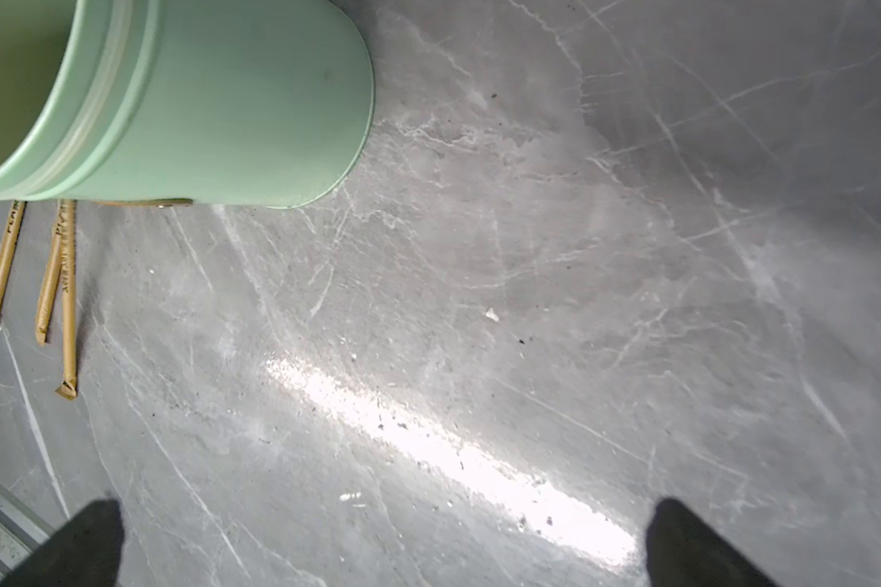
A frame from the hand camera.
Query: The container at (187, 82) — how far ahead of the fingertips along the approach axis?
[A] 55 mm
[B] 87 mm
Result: [B] 87 mm
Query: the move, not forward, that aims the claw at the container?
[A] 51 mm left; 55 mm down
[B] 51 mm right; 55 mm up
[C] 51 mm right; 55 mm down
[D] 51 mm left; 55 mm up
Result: [D] 51 mm left; 55 mm up
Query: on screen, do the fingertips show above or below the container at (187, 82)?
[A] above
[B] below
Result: [B] below
